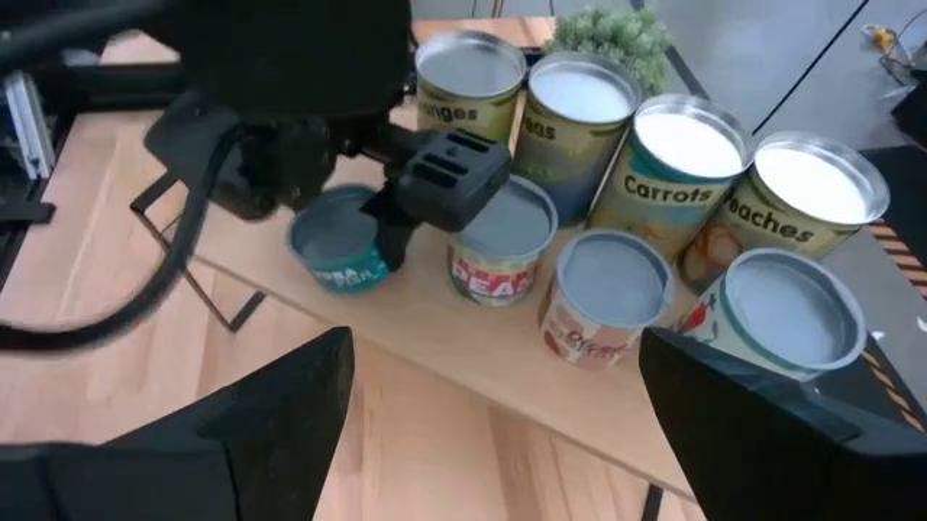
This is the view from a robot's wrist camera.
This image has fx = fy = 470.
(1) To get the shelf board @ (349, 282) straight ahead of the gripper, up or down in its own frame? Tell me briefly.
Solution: You'd move down.
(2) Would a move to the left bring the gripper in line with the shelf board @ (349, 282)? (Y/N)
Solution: Y
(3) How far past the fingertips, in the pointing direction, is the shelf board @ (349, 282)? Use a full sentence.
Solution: The forward offset of the shelf board @ (349, 282) from the gripper's fingertips along the tool axis is 167 mm.
